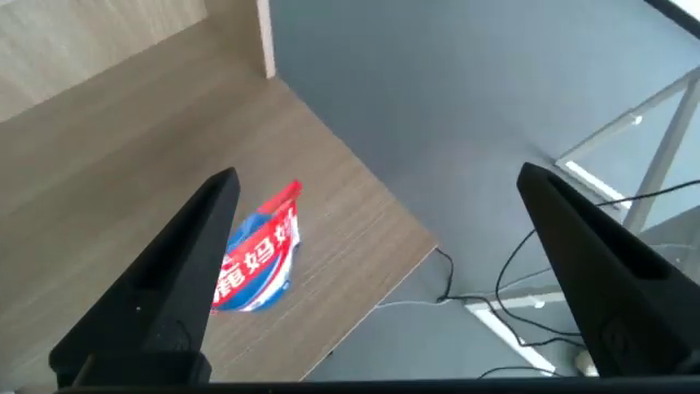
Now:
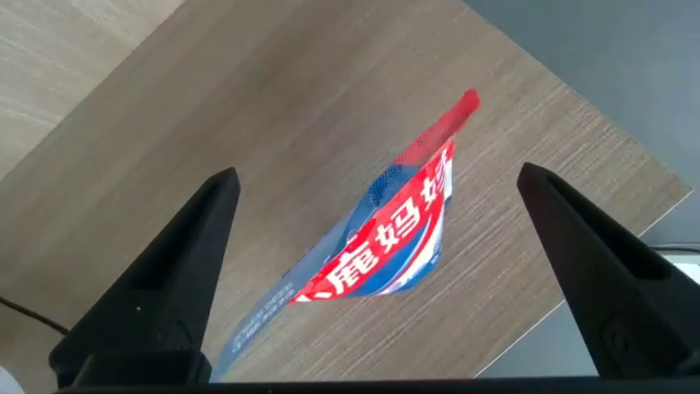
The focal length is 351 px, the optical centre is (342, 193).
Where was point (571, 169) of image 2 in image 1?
[376, 229]
